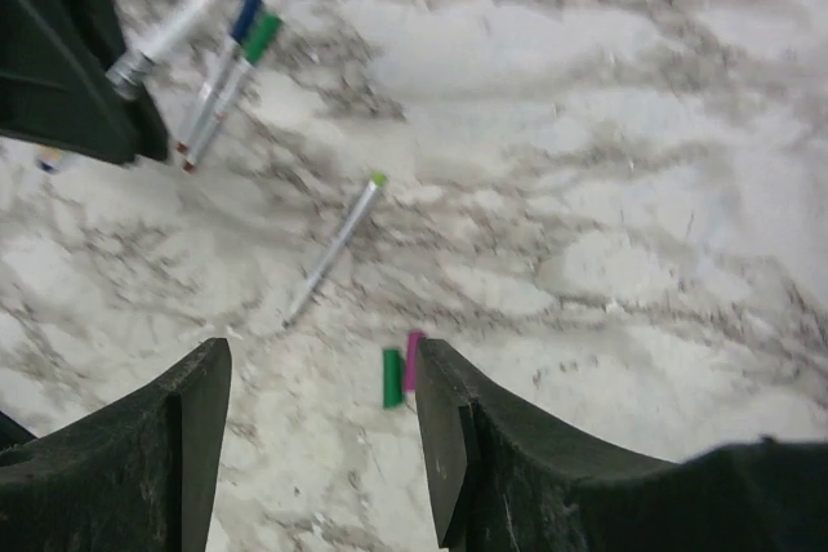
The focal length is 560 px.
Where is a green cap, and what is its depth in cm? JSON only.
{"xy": [259, 38], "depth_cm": 43.4}
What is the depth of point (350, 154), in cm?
41.6
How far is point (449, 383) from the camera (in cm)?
10.7
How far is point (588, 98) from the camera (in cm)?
36.3
